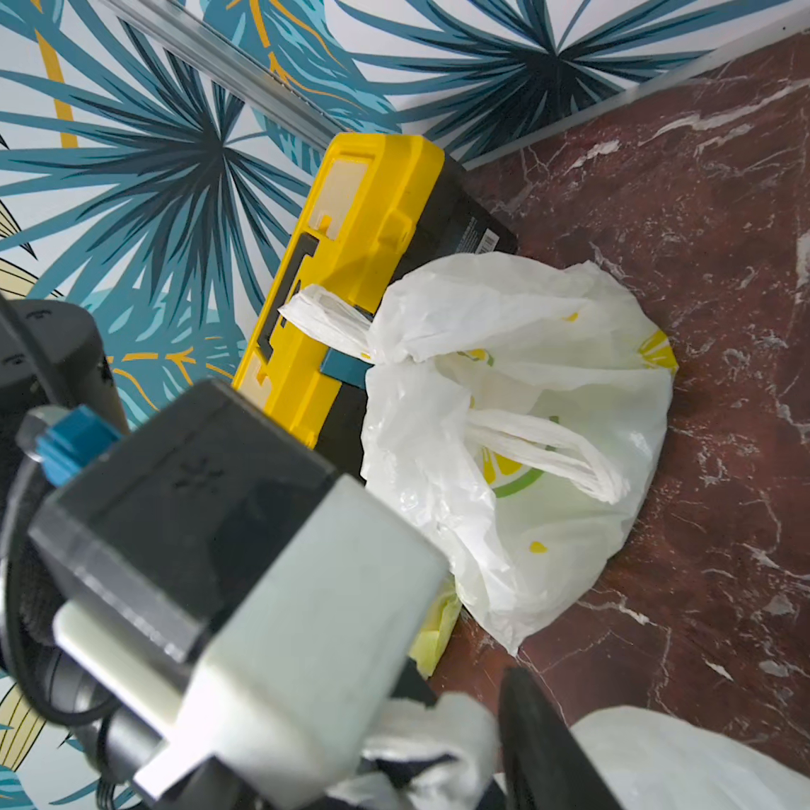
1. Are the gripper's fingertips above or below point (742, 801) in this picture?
above
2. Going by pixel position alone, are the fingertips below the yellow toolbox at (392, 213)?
yep
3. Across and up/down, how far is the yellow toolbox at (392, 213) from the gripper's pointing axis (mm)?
4mm to the left and 51mm up
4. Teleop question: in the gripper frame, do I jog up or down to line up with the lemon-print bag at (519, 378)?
down
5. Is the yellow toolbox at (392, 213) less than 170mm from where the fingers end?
nope
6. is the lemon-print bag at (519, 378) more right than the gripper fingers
yep
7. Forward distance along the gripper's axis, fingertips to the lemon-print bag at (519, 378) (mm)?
227mm
